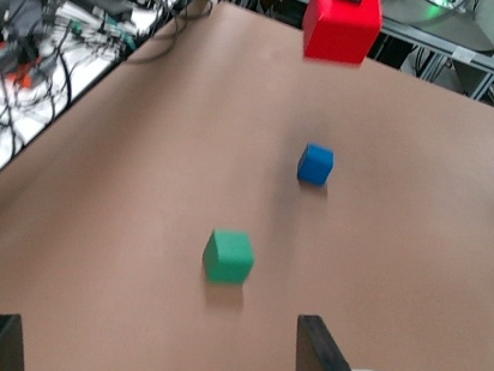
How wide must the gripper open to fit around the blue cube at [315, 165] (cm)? 6.0 cm.
